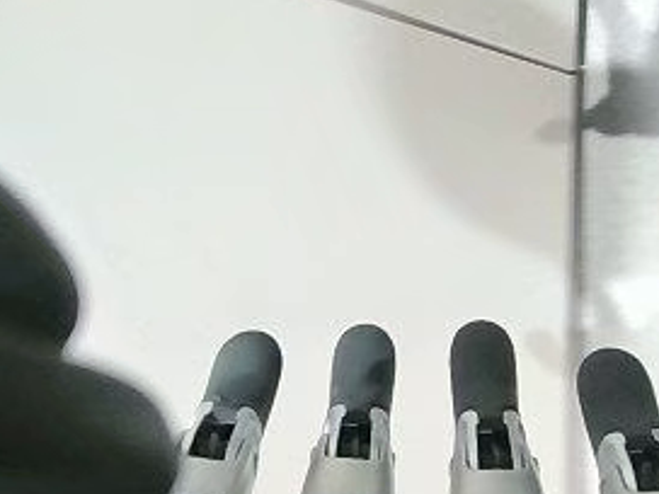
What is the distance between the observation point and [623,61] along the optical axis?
540 millimetres

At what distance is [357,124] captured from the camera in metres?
0.299

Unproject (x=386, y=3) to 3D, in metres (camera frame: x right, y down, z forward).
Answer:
(0.024, -0.098, 0.313)

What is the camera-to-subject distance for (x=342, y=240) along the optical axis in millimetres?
291

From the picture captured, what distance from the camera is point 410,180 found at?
32.9 cm

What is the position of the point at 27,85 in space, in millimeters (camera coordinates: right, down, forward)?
(-76, -40, 192)

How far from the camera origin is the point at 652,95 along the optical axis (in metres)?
0.529

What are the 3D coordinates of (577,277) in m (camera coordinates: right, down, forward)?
(0.174, 0.021, 0.499)

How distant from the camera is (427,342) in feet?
1.122

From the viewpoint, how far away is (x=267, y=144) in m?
0.258

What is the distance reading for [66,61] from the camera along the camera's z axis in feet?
0.657

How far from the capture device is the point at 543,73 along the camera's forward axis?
44.2 cm
